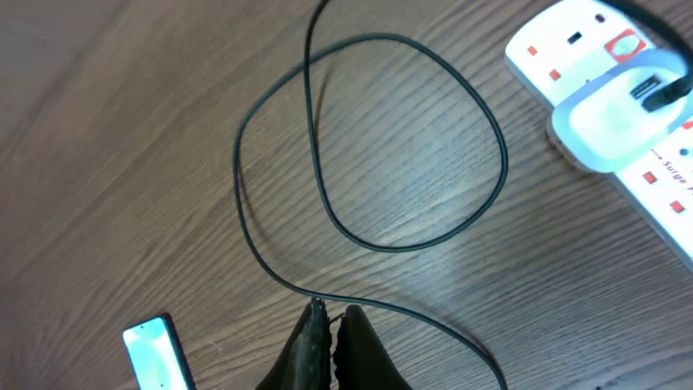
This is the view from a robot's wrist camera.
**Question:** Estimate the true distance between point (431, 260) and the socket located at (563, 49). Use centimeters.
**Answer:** approx. 17.8 centimeters

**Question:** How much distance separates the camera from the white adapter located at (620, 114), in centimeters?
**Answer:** approx. 19.4 centimeters

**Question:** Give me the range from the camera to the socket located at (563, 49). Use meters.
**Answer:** approx. 0.232 meters

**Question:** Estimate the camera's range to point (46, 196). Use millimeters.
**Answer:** approx. 463 millimeters

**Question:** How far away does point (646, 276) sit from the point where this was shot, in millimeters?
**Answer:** approx. 239 millimeters

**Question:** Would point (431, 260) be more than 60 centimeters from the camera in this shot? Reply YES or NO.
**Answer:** NO

